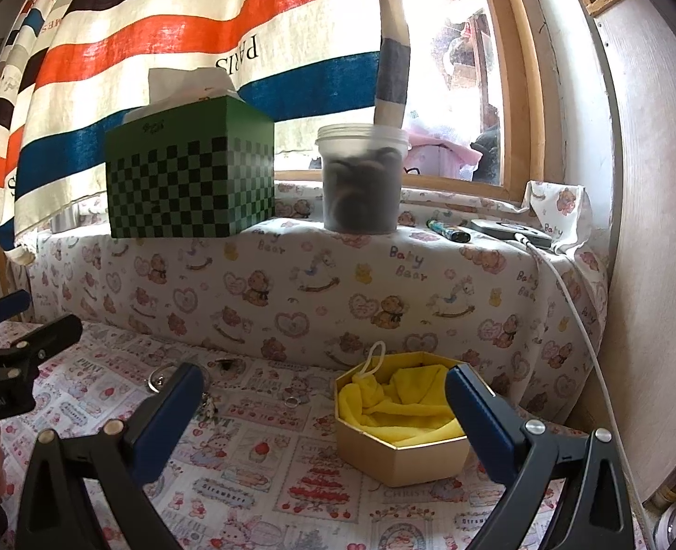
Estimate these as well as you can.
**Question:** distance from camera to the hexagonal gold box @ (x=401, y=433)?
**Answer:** Around 17 cm.

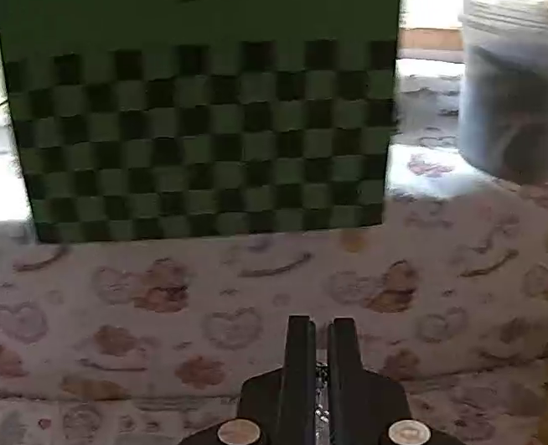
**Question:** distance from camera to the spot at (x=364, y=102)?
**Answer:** Around 21 cm.

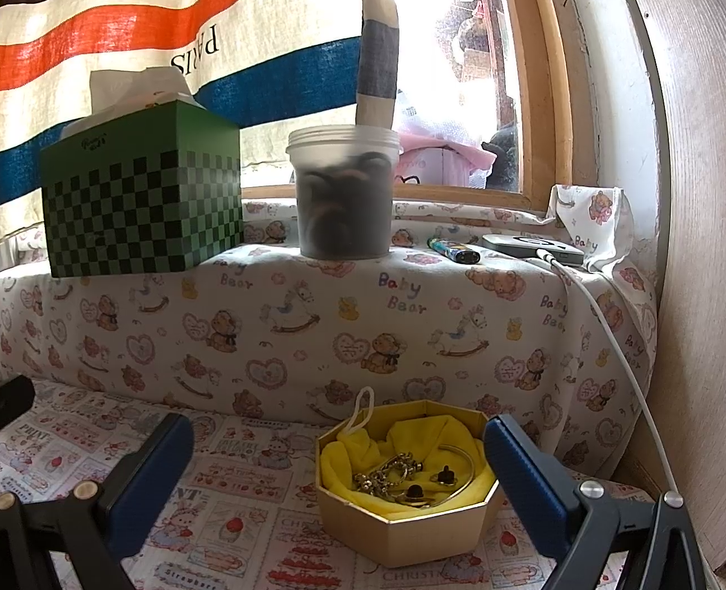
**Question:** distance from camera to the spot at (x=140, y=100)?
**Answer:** Around 21 cm.

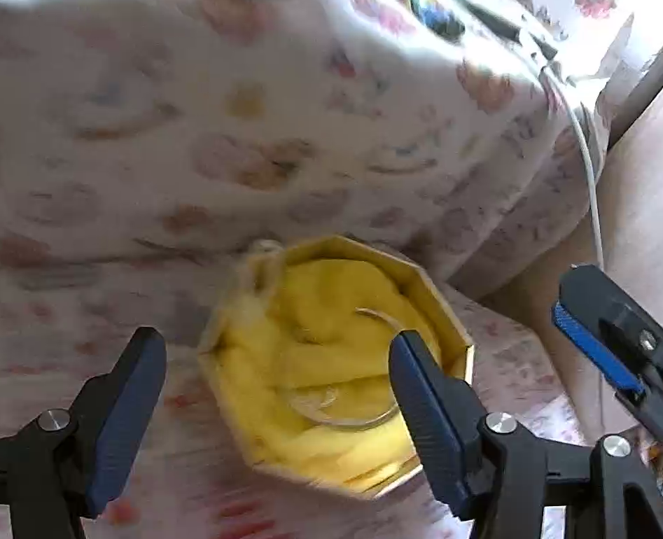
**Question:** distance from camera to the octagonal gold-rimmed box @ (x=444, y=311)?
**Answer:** Around 21 cm.

